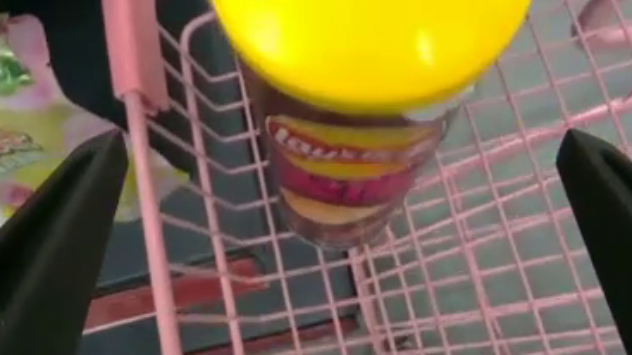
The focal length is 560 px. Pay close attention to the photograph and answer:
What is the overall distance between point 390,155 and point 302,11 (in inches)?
2.14

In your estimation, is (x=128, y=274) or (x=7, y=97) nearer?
(x=7, y=97)

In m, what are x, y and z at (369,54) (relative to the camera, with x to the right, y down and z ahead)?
(0.011, -0.026, 0.120)

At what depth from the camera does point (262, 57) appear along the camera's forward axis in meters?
0.12

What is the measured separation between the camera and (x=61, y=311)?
9.1cm

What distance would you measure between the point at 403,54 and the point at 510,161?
82.4cm

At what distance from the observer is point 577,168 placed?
12.1cm

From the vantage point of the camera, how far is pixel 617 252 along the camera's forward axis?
106mm

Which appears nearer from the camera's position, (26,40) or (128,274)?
(26,40)

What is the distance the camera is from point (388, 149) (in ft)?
0.50

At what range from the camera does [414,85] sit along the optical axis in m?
0.12

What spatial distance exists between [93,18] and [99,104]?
8.3 cm

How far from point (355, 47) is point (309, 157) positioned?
0.177 feet

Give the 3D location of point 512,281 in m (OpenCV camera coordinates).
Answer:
(0.283, 0.151, 0.835)

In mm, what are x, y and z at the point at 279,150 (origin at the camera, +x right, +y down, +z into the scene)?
(-11, -8, 176)

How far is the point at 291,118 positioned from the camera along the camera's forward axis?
143 millimetres

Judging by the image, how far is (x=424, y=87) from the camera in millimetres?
119

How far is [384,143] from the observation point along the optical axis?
0.15 m

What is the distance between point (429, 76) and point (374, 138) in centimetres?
2.9
